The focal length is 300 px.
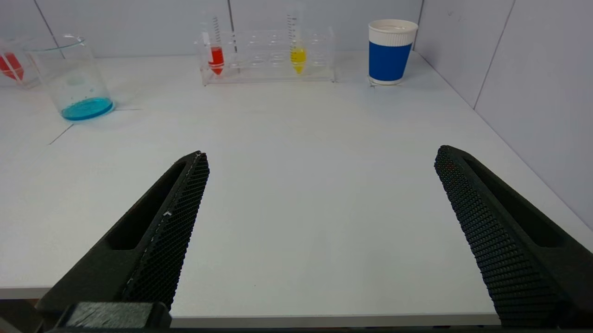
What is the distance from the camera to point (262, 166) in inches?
13.56

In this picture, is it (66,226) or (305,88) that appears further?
(305,88)

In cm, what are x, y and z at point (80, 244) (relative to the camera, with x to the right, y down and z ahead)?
(-19.2, 6.5, 26.3)

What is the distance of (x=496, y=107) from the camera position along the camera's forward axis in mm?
388

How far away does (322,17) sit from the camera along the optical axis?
63.1 centimetres

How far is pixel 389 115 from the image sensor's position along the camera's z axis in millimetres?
431

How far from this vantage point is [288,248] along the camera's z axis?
0.256 m

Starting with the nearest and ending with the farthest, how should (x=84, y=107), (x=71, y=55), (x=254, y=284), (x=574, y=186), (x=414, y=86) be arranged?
(x=254, y=284) < (x=574, y=186) < (x=71, y=55) < (x=84, y=107) < (x=414, y=86)

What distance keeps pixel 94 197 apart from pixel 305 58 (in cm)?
38.3

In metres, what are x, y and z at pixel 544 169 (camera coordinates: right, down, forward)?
(0.257, -0.001, 0.313)

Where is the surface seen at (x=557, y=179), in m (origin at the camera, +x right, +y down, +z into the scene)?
(0.257, 0.009, 0.298)

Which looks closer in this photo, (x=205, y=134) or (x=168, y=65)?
(x=205, y=134)

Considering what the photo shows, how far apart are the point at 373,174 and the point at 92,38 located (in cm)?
69.2

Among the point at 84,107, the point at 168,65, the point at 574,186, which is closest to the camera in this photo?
the point at 574,186

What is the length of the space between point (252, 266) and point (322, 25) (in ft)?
1.846

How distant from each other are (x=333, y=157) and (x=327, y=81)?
22.4cm

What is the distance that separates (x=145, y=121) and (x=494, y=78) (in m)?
0.482

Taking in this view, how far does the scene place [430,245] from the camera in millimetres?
254

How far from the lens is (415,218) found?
0.913 feet

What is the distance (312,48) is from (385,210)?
0.369 m

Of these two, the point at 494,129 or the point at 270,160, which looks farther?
the point at 494,129

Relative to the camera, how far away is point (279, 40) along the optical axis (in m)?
0.661

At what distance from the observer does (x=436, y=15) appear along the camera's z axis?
0.560 metres
